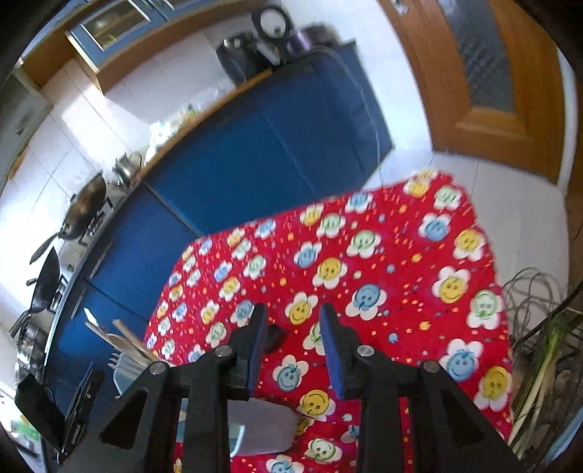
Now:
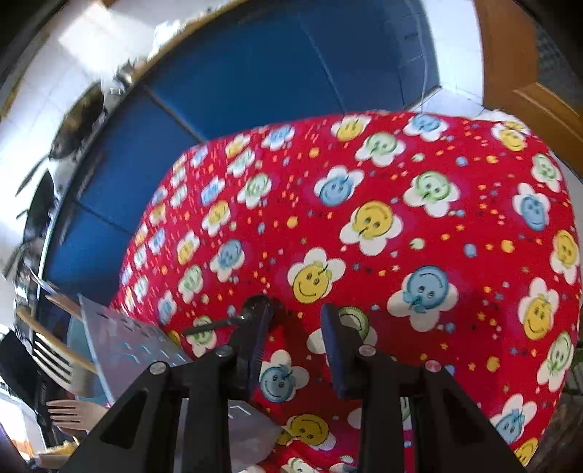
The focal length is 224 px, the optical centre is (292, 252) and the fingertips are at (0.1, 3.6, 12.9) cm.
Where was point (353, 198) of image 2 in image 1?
[317, 259]
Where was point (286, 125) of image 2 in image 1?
[269, 218]
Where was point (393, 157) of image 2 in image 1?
[339, 229]
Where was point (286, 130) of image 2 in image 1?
[269, 223]
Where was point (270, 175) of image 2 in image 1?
[264, 256]
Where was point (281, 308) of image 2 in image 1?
[284, 331]
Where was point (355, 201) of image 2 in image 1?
[318, 261]
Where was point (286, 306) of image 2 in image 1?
[286, 329]
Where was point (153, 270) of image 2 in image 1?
[180, 333]
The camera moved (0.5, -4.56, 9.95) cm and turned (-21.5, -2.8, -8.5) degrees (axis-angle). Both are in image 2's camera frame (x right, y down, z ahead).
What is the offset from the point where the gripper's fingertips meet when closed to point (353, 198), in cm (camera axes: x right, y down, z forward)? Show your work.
Same point in image 1: (317, 259)
Lens distortion: too large to triangulate
Estimated depth ≈ 15.8 cm
Right of the camera ≈ 4.6 cm
Down from the camera ≈ -4.0 cm
From the fingertips = (right, down, depth) - fingertips = (4.6, -4.0, 15.8) - (0.1, 3.6, 12.9) = (4.5, -7.6, 2.9) cm
Would the fingertips close on that exact spot? no
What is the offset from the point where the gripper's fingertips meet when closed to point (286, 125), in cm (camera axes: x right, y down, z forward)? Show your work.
Same point in image 1: (269, 218)
Lens distortion: too large to triangulate
Estimated depth ≈ 23.6 cm
Right of the camera ≈ -0.7 cm
Down from the camera ≈ -15.2 cm
From the fingertips = (right, down, depth) - fingertips = (-0.7, -15.2, 23.6) - (0.1, 3.6, 12.9) = (-0.8, -18.8, 10.7) cm
Would the fingertips close on that exact spot? no
